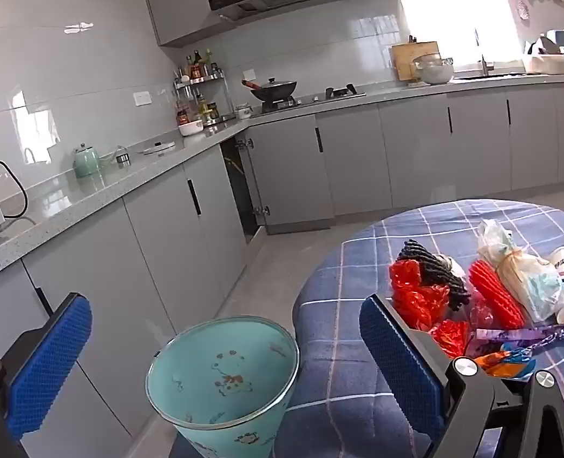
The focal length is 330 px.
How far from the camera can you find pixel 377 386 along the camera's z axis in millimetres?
322

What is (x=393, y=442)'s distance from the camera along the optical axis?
253 mm

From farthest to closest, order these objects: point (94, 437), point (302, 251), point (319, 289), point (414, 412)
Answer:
1. point (302, 251)
2. point (94, 437)
3. point (319, 289)
4. point (414, 412)

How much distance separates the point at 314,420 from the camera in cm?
32.1

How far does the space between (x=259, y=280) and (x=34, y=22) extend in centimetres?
176.9

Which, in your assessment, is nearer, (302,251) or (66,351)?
(66,351)

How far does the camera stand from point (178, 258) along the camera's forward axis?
117.3 cm

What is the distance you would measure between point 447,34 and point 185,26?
193.5cm

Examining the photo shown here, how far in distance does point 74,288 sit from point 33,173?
772 mm

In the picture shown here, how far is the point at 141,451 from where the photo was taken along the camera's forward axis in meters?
0.818

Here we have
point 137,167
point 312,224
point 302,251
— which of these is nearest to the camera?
point 137,167

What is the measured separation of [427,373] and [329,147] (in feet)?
6.399

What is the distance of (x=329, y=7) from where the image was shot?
2037 millimetres

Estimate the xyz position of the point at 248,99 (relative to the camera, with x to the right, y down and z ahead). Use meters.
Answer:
(-0.234, -0.988, 2.409)

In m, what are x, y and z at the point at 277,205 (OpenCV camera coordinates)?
(-0.025, -0.153, 2.154)

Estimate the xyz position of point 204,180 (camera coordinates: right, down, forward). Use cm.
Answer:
(-33.1, -20.8, 140.7)

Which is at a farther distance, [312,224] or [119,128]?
[312,224]

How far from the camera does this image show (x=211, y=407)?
1.781 feet

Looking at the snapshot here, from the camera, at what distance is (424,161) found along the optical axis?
1859 millimetres

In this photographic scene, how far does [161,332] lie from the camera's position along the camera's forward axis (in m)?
1.026

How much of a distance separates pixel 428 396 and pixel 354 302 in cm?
41.4

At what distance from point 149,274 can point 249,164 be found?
1233mm

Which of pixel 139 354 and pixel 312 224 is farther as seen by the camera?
pixel 312 224
